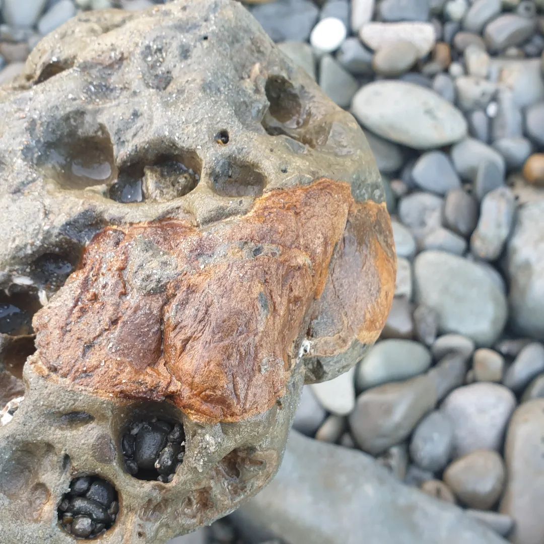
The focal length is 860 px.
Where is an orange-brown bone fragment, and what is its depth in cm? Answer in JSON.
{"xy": [218, 301], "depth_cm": 26.1}
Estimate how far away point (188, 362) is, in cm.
25.9
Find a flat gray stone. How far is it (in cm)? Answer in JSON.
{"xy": [408, 114], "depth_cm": 43.7}
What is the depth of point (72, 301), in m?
0.267
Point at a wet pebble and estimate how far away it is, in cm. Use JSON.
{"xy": [478, 416], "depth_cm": 40.1}
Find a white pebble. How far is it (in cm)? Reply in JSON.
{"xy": [328, 35], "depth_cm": 46.3}
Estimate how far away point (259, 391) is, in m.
0.262
